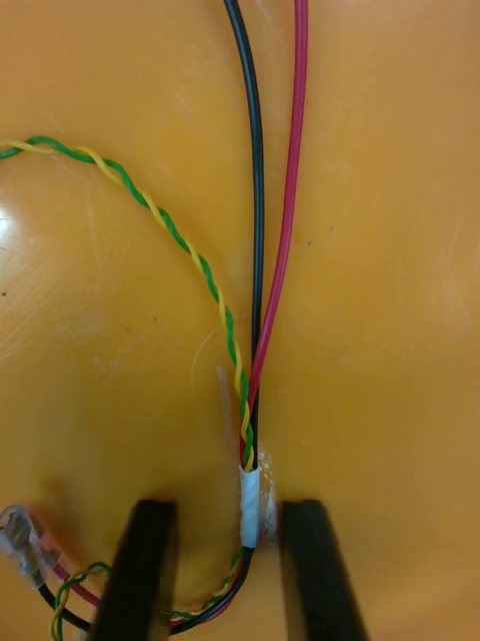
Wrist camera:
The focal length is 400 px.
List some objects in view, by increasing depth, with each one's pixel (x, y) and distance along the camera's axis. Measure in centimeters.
1. red wire: [295, 100], 6.5 cm
2. green yellow twisted wire: [111, 169], 7.0 cm
3. black wire: [254, 334], 8.1 cm
4. clear plastic connector: [20, 539], 9.1 cm
5. white tape: [250, 481], 9.2 cm
6. red wire: [59, 570], 10.5 cm
7. black wire: [80, 623], 10.8 cm

